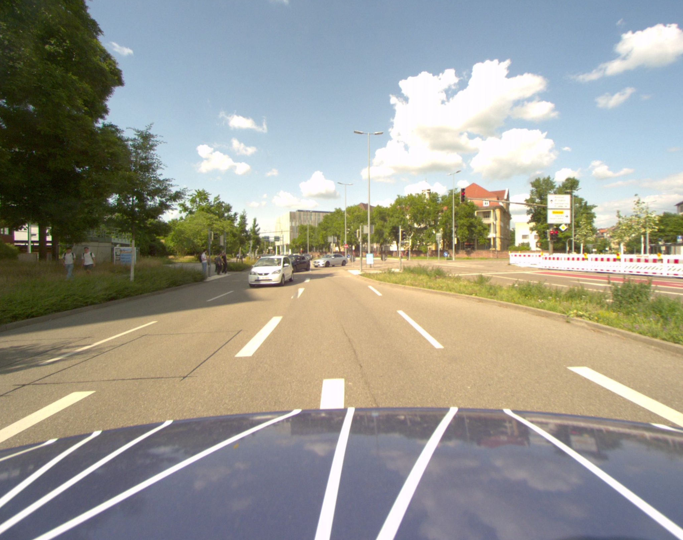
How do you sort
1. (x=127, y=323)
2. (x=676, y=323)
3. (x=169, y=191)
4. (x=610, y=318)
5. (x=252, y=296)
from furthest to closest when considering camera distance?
(x=169, y=191) > (x=252, y=296) > (x=127, y=323) > (x=610, y=318) > (x=676, y=323)

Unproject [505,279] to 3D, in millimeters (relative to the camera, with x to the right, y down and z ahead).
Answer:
(8988, 521, 16285)

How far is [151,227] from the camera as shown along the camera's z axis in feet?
44.1

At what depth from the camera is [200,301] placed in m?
11.7

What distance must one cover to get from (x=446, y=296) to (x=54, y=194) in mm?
18377

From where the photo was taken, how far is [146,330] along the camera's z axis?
291 inches

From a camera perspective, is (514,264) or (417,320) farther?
(514,264)

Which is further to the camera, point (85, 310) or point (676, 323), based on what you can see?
point (85, 310)

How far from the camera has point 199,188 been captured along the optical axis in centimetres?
6613

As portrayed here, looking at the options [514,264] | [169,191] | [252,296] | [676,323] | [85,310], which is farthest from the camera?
[514,264]

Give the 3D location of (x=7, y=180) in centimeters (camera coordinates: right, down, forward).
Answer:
(-1347, -363, 1264)

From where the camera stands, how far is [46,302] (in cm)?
856

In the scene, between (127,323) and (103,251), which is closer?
(127,323)

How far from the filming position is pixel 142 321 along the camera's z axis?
8.31 meters

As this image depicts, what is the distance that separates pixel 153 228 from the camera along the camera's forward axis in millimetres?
13231

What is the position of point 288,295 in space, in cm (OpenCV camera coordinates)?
(-204, 101, 1216)

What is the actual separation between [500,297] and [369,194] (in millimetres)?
18657

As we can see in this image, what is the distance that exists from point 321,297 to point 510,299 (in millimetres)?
6333

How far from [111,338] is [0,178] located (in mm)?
12395

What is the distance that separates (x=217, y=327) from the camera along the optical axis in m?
7.40

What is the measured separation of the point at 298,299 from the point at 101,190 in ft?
39.0

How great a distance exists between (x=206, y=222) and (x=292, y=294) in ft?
135

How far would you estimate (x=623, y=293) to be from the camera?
21.4 feet
